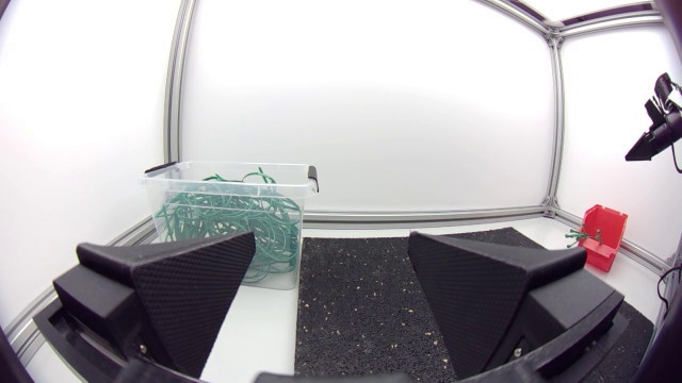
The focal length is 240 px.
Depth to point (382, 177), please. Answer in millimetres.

Approx. 645 millimetres.

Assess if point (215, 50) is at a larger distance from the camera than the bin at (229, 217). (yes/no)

Yes.

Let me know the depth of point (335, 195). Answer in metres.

Approx. 0.645 metres.

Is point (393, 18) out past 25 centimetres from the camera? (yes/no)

Yes.

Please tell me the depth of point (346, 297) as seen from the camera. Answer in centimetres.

Approx. 32.2 centimetres.

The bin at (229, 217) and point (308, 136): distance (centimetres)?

Approx. 34.9 centimetres.

